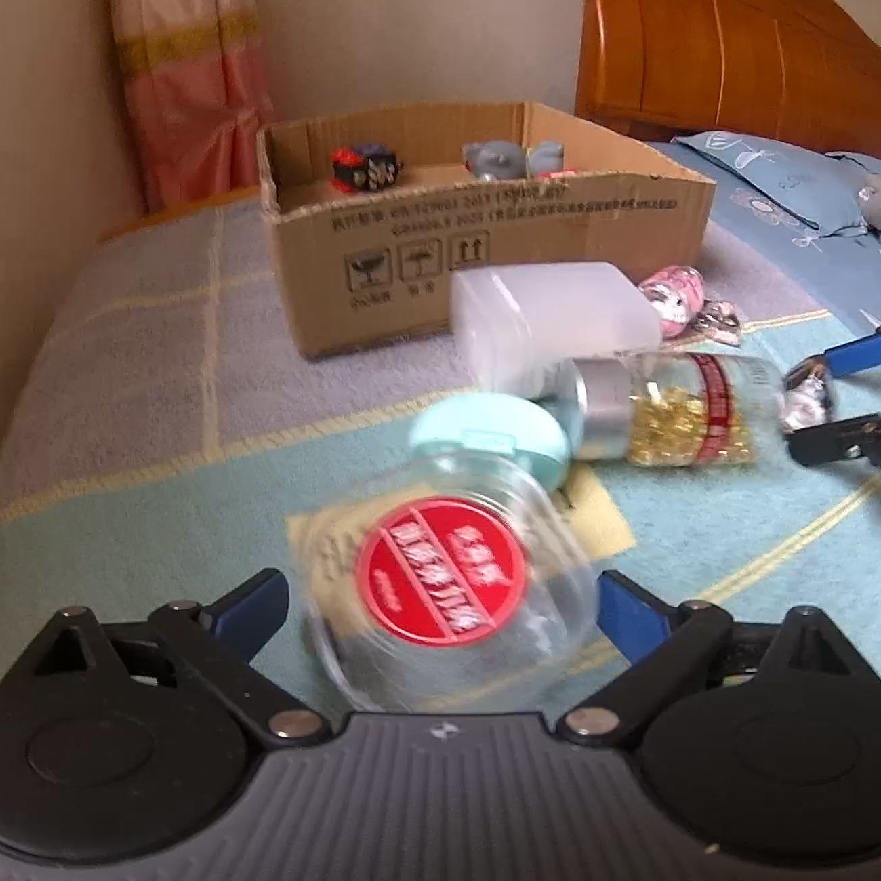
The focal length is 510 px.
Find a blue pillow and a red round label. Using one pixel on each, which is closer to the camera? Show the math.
Blue pillow: pixel (805, 181), depth ~ 70.5 cm
Red round label: pixel (440, 570), depth ~ 12.8 cm
Depths: 12.8 < 70.5
Closer to the camera: red round label
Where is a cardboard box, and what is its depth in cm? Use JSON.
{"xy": [364, 267], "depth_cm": 20.9}
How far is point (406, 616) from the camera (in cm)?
11.9
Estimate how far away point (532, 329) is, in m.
0.193
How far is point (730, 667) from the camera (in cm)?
8.2
